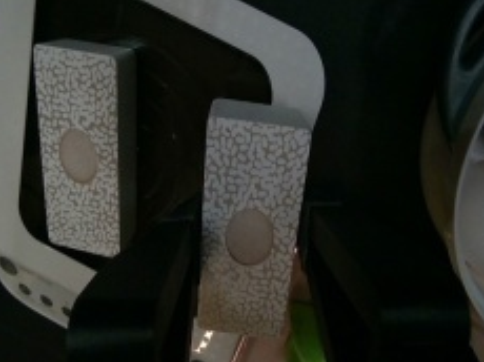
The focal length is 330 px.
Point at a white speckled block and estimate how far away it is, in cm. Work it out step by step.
Location: (251, 222)
Endpoints: (202, 212), (294, 224)
Apparent size = sqrt((294 - 202)^2 + (224 - 212)^2) = 93 px
True size: about 3.5 cm
Distance = focal length * true size / apparent size = 330 * 3.5 / 93 = 12.4 cm
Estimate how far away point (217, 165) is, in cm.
12.1
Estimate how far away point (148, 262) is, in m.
0.088
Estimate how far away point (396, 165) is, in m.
0.171
